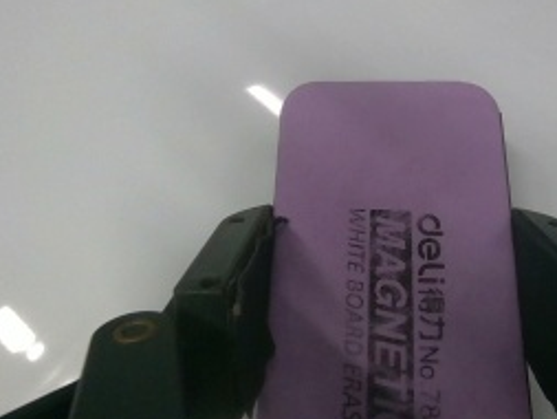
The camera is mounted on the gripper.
Prompt: Measure how far the whiteboard located at column 75, row 122 and the purple eraser located at column 395, row 287 are from each other. Give it in centimeters. Tell me briefly.
Response: Approximately 11.4 cm.

Prompt: Find out if the whiteboard located at column 75, row 122 is farther than 40 cm from the camera
Response: No

Prompt: how far is it the spot at pixel column 410, row 201 to the spot at pixel column 51, row 270
Give it in centimeters. Tell me briefly.
Response: About 10.0 cm.

Prompt: Distance from the spot at pixel column 7, row 115 to the spot at pixel column 36, row 203 in centimeters? Tell me briefly.
Response: I'd say 3.3 cm.

Prompt: How far is the spot at pixel column 111, row 338 from me, looking through this camera in centimeters? Tell me briefly.
Response: That's 6.5 cm.

